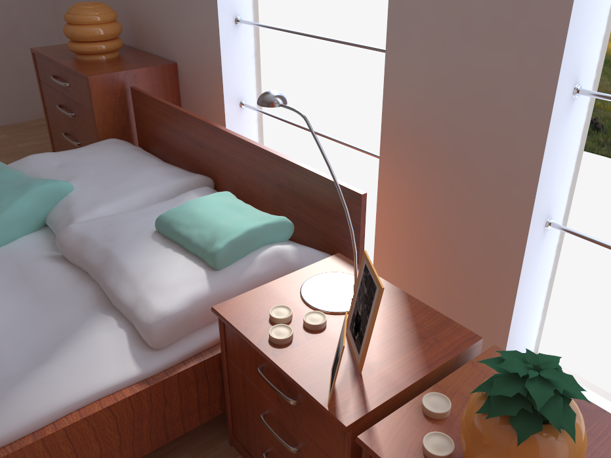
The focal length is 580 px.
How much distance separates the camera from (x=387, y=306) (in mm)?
1284

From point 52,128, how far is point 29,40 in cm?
105

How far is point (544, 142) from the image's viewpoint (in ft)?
4.33

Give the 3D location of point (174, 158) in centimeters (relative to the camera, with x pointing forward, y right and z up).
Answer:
(232, -52, 28)

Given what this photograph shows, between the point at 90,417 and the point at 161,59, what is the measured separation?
190 centimetres

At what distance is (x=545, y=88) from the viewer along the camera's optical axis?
1.28 meters

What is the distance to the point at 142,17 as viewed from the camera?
2745mm

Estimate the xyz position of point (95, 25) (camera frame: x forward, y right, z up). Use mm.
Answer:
(2598, -947, 919)

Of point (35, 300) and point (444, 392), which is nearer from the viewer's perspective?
point (444, 392)

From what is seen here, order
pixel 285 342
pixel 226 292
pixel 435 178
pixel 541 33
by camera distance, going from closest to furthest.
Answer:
pixel 285 342
pixel 541 33
pixel 226 292
pixel 435 178

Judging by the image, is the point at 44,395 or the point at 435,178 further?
the point at 435,178

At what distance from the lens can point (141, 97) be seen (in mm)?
2406

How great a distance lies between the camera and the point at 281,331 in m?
1.19

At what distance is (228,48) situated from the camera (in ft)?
7.56

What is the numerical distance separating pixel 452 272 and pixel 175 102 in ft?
5.25

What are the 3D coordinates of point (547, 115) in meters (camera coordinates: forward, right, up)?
(1.30, 0.54, 0.25)

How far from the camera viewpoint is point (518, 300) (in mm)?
1534

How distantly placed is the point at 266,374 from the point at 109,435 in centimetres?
37

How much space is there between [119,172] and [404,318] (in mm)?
1270

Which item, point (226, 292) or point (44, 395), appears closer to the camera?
point (44, 395)

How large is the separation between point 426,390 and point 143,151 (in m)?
1.66

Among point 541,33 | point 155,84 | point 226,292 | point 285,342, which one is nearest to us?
point 285,342

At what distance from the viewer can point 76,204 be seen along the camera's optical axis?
6.10 feet
